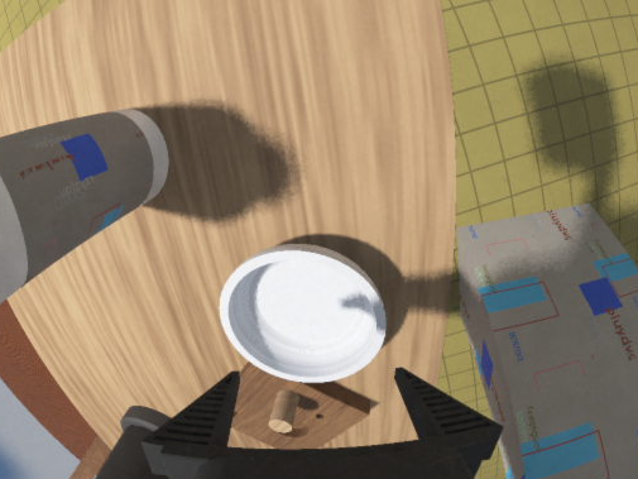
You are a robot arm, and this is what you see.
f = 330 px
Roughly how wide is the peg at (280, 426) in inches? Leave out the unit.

0.6

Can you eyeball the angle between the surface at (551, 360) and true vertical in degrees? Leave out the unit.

17

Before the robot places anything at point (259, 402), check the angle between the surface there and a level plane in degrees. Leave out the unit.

0

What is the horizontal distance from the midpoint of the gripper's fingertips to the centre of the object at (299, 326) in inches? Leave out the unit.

0.7

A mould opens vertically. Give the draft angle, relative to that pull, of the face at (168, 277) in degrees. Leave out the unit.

90

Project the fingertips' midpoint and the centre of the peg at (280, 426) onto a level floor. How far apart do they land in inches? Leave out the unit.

3.5

